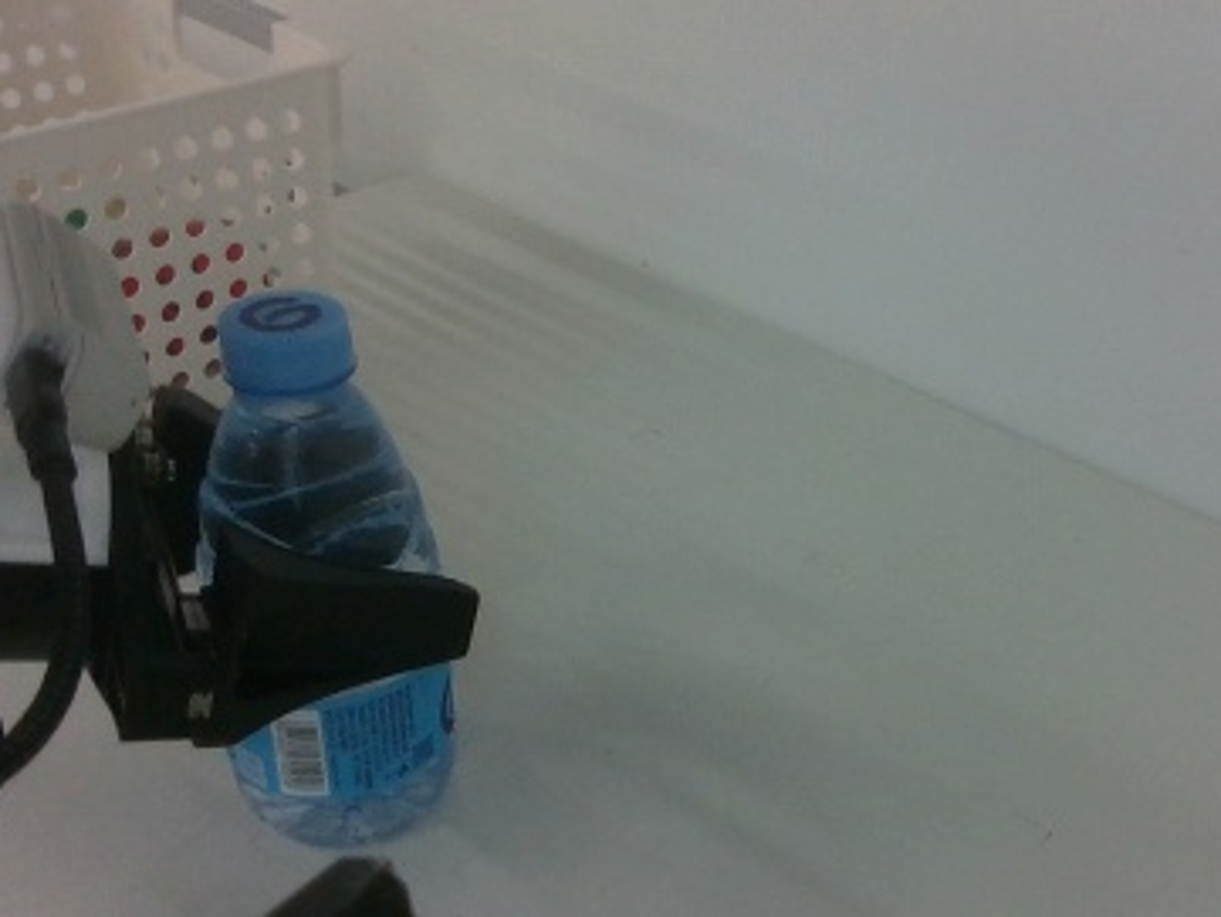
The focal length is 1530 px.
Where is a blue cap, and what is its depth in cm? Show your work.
Position in the image: (285, 326)
Edges: (221, 343), (350, 343)
Apparent span = 350 - 221 = 129 px
True span ≈ 3.1 cm
Depth = focal length × true span / apparent span = 1530 × 3.1 / 129 = 36.8 cm
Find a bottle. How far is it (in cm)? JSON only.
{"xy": [339, 769], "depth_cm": 44.1}
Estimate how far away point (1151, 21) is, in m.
0.584
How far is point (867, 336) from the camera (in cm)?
74.3
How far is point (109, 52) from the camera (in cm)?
72.9
